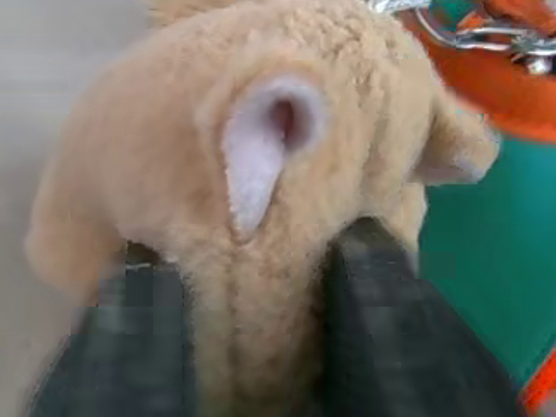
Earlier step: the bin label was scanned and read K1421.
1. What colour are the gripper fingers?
Black or dark grey
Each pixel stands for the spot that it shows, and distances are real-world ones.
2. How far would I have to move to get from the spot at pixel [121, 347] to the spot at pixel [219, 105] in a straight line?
roughly 29 mm
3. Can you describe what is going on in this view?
A fuzzy tan plush item with a pale ear-like flap fills most of the view, with two dark gripper fingers at the bottom pressed up against it. Behind it on the right are green and orange surfaces and some shiny metal hardware. The left side of the background is a plain greyish surface.
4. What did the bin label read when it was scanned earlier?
K1421
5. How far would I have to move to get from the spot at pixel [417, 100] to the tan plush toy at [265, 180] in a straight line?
roughly 27 mm
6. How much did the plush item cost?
I can't tell its price from the photo.
